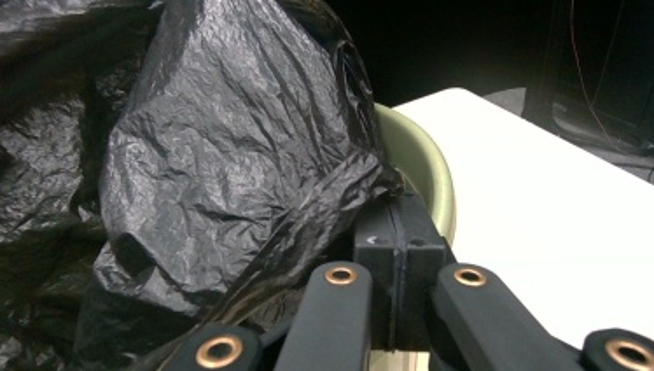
I'd like to know the distance between pixel column 210, row 62 and pixel column 457, row 277. I need it in millimeters.
108 mm
I want to know how far pixel column 457, row 277 is from the camera. I need it in millimeters.
Estimated at 69 mm.
How far is pixel column 583, row 139 from where the picture was taken in millimeters?
1458 mm.
